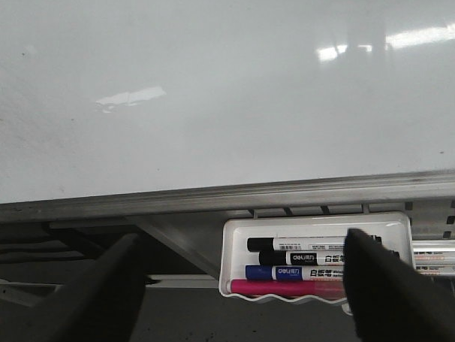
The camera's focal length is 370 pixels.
Determine the axial distance between the fingertips and the marker tray located at column 314, row 261. Reply in plain English.
The approach-axis offset between the TCP and the marker tray located at column 314, row 261 is 9.3 inches.

How far should you strafe to line up with the marker tray located at column 314, row 261? Reply in plain English.
The arm's lateral step to align the jaws with the marker tray located at column 314, row 261 is 3.2 inches right.

How far vertically does the marker tray located at column 314, row 261 sit from the gripper's forward line, in the gripper's own frame? Reply in plain English.
The tool-frame vertical offset from the gripper line to the marker tray located at column 314, row 261 comes out to 6.8 inches down.

